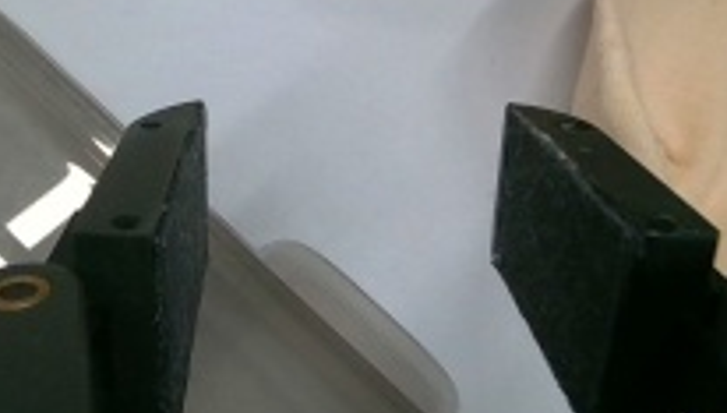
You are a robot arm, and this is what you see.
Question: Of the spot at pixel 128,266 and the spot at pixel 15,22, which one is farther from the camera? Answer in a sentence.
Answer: Of the spot at pixel 15,22 and the spot at pixel 128,266, the one sitting further away is the spot at pixel 15,22.

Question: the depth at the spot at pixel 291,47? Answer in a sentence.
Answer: Relative to the camera, the spot at pixel 291,47 sits at a depth of 5.9 inches.

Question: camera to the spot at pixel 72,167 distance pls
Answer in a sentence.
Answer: As far as I can tell, the spot at pixel 72,167 is 4.9 inches from the camera.

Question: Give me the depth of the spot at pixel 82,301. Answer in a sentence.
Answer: Measured from the camera, the spot at pixel 82,301 is 2.7 inches away.

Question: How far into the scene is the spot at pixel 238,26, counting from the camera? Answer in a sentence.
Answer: The depth of the spot at pixel 238,26 is 5.8 inches.

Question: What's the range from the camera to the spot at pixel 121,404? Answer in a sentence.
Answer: The distance between the camera and the spot at pixel 121,404 comes out to 2.9 inches.

